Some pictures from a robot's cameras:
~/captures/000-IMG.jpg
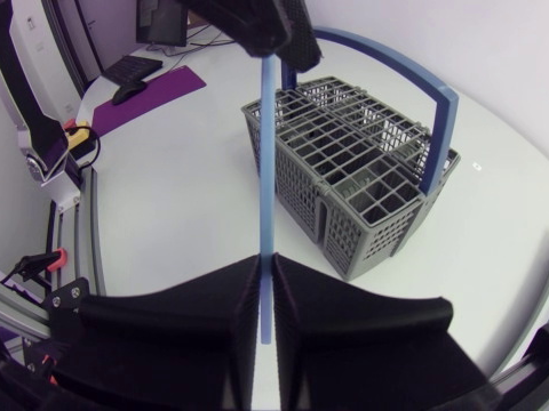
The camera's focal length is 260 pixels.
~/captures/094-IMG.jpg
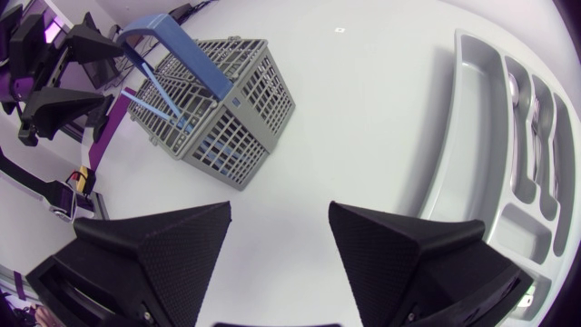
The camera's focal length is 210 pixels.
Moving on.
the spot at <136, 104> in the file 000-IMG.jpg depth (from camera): 62 centimeters
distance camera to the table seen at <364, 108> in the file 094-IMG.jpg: 25 centimeters
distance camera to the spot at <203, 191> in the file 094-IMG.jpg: 29 centimeters
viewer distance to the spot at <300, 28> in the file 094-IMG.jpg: 38 centimeters
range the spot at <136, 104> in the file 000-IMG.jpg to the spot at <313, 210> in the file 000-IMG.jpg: 63 centimeters
